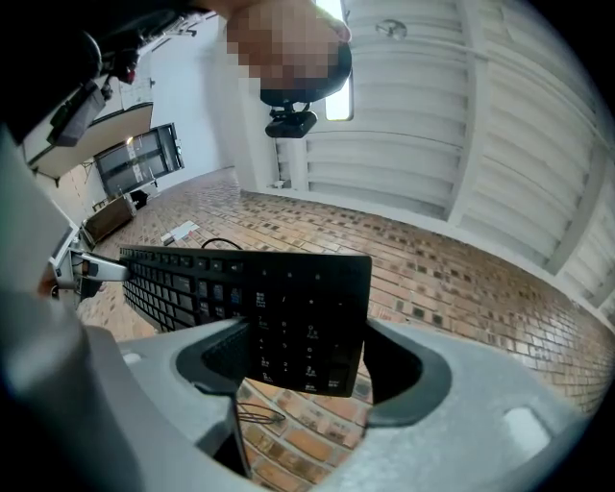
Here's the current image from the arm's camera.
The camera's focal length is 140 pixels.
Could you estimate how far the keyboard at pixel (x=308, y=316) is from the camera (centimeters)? Around 9.5 cm.
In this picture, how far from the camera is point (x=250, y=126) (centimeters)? Around 121.7 cm.
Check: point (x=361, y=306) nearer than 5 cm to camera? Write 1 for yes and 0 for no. 0
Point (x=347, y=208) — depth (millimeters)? Around 1106 mm.
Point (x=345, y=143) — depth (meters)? Around 1.209 m.
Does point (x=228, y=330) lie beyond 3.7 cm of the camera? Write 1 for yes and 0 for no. 1
